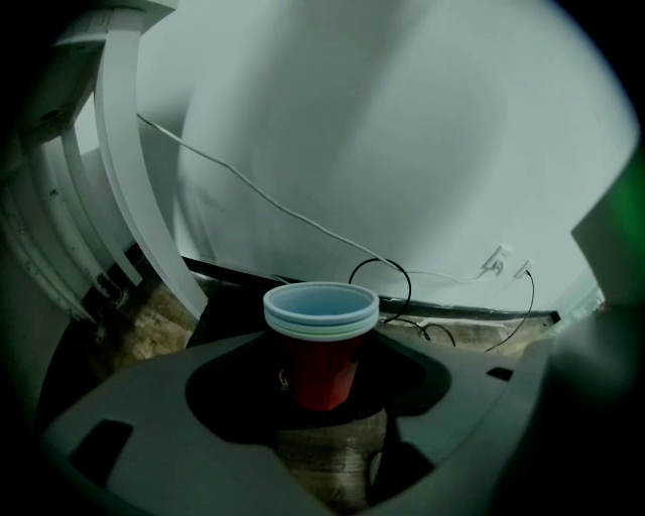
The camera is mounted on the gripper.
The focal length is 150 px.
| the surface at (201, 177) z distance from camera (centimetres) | 28.9 |
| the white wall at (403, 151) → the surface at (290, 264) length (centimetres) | 39.4 |
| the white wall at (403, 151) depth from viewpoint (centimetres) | 22.2 |
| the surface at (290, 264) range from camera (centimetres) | 45.2 |
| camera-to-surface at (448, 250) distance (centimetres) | 35.0 |
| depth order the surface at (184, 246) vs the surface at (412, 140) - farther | surface at (184, 246) |
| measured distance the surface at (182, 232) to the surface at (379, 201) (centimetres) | 61.2 |
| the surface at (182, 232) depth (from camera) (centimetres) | 41.4 |
